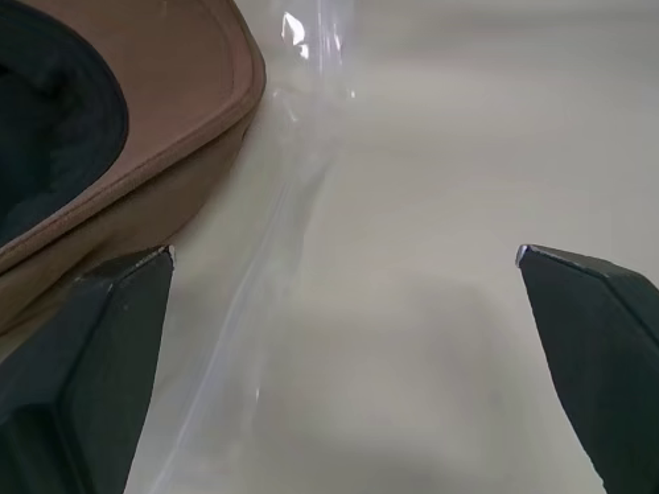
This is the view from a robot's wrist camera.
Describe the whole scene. A pale, slightly shiny surface fills most of the view, with a crease of clear plastic running down it. A brown item with stitched edging and a dark opening is partly visible in the upper left corner. Two dark gripper fingers reach in from the left and right, with nothing held between them.
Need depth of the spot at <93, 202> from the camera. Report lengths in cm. about 12.9cm
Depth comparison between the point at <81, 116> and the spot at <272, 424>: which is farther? the point at <81, 116>
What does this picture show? A close view between two dark gripper fingers shows a pale surface with clear plastic on it and part of a brown fabric item with a dark inside at the upper left.
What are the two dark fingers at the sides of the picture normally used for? They are used to grip and hold objects.
